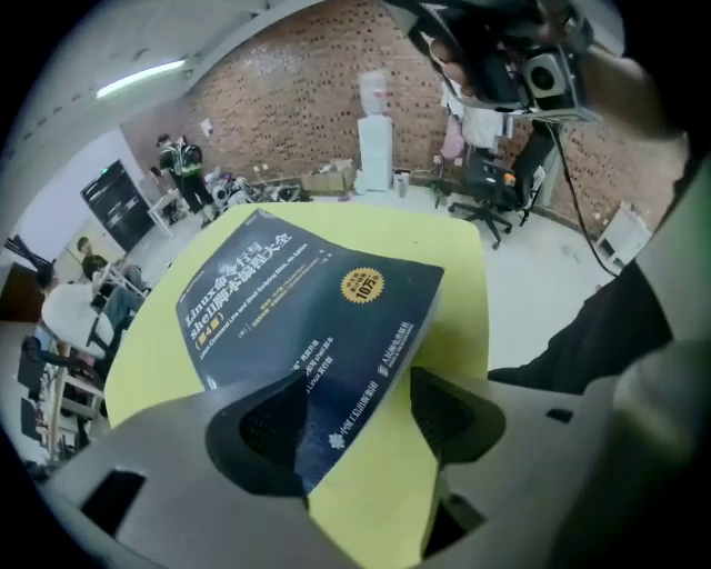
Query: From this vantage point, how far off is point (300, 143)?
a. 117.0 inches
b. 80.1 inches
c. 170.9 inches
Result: b
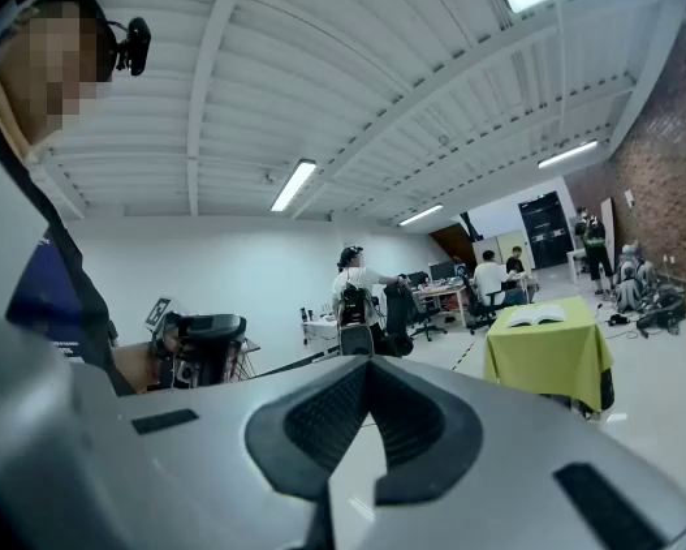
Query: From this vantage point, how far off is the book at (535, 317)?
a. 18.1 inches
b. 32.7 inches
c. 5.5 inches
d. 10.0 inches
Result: b
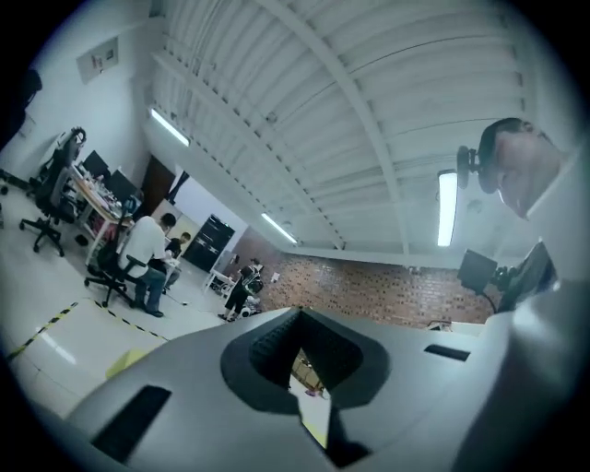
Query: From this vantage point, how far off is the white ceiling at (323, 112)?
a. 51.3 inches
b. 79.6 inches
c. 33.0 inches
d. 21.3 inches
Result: a
